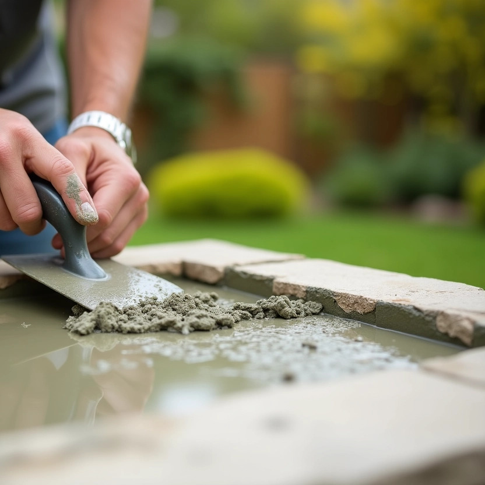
How far off is the mortar clump at (x=183, y=315) from whoever took this picture? Don't use digits.
fifty-six centimetres
From the camera, how far is the stone slab at (x=197, y=259)? Don't use digits.
seventy-two centimetres
Point (x=127, y=26) and the metal trowel at (x=81, y=264): which one is nearer to the camera?
the metal trowel at (x=81, y=264)
How far from the camera would you say the wristwatch at (x=108, y=127) is? Don't use digits.
sixty-nine centimetres
For this image, determine the depth of point (x=125, y=177). Don't use digits.
sixty-four centimetres
